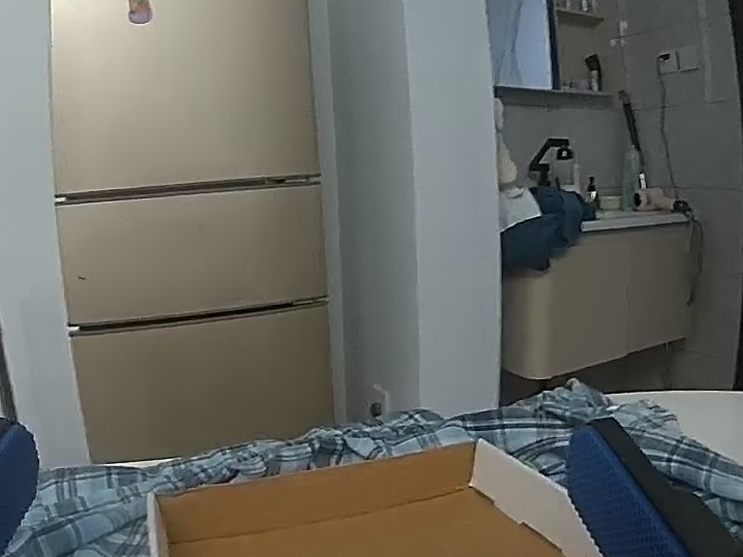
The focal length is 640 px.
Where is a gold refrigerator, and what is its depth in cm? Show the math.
Pixel: (186, 162)
Opposite edges: (53, 140), (313, 124)
Span in the image = sqrt((313 - 53)**2 + (140 - 124)**2) = 260 px
Real span ~ 51.3 cm
Depth = focal length * real span / span in the image = 640 * 51.3 / 260 = 126.3 cm
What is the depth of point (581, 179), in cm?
213.8
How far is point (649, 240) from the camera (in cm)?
167.1
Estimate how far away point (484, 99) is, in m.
1.493
